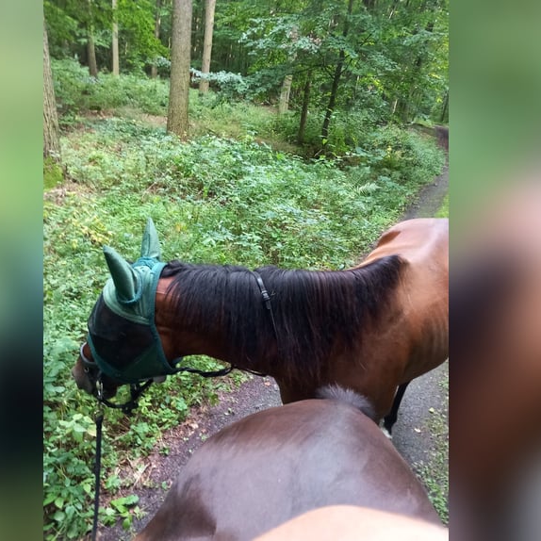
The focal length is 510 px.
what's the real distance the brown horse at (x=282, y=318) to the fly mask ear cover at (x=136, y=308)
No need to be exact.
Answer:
About 0.5 meters.
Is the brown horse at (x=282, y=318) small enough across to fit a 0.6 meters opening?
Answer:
Yes.
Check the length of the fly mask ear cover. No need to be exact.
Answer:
About 0.6 meters.
